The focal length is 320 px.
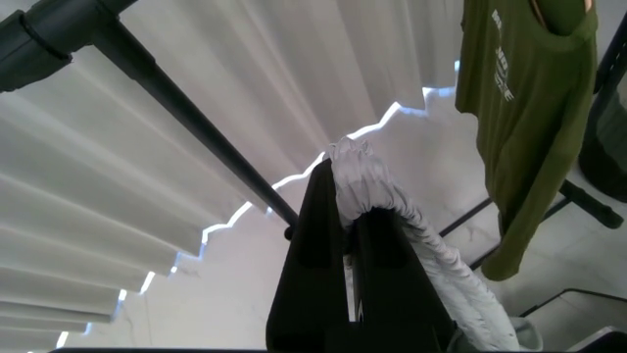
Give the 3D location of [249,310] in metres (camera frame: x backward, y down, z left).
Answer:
(-1.274, 0.535, 0.251)

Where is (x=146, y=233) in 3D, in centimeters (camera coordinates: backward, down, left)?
(-125.7, 22.4, 65.9)

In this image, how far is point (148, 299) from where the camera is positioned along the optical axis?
148.5 centimetres

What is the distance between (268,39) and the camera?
37.72 inches

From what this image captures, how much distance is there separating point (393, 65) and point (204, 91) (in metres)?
0.734

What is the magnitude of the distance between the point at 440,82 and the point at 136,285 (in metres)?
1.687

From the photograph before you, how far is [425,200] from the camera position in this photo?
1220 mm

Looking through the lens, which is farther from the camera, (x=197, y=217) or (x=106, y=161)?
(x=197, y=217)

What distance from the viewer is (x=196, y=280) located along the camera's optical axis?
1.437m

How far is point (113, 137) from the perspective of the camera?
0.962 m

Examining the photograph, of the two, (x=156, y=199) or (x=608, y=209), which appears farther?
(x=156, y=199)

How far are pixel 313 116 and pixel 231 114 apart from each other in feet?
1.047

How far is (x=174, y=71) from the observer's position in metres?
0.919

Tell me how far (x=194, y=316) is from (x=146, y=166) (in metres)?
0.690

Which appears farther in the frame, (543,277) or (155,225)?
(155,225)

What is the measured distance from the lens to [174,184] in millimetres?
1213

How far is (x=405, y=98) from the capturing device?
1411mm

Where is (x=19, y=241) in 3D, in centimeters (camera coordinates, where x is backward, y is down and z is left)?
(-103.1, 21.1, 96.5)

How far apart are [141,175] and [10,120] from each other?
382 millimetres

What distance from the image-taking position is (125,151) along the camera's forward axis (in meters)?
1.016

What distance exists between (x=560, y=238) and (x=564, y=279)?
13.0cm
